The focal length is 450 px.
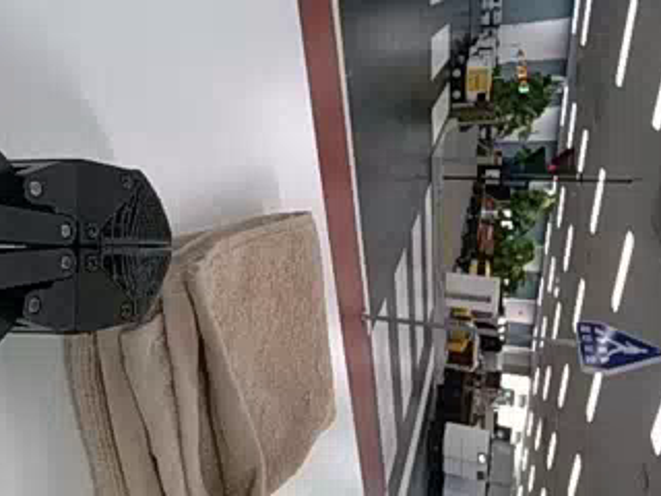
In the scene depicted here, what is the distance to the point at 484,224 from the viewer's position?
12248mm

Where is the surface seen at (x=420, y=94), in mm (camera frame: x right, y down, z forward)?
(1114, -1917, 5574)

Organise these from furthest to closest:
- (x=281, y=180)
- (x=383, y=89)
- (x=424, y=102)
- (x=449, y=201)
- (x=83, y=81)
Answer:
(x=449, y=201)
(x=424, y=102)
(x=383, y=89)
(x=281, y=180)
(x=83, y=81)

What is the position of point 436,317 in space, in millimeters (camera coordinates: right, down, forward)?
(1777, 1160, 7549)

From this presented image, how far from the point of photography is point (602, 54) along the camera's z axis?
877.7cm

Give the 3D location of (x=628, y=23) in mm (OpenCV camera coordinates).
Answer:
(4517, -3400, 6797)

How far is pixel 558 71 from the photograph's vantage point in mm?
13318

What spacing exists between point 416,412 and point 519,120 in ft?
18.332

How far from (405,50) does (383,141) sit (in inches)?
53.10

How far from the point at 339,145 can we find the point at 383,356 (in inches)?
92.53

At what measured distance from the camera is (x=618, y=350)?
2.920 m

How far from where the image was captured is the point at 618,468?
5.702 metres

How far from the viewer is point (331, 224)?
9.387ft

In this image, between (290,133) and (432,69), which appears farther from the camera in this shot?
(432,69)

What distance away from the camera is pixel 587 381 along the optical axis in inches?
297.90

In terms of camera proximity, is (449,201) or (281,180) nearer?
(281,180)

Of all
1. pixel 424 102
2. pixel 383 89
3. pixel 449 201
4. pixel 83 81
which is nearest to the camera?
pixel 83 81

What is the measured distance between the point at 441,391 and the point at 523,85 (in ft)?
20.192

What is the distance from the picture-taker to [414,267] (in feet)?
18.779

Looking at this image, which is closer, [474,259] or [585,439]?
[585,439]

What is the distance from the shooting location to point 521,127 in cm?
840.6

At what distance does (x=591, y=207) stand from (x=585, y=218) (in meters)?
0.473
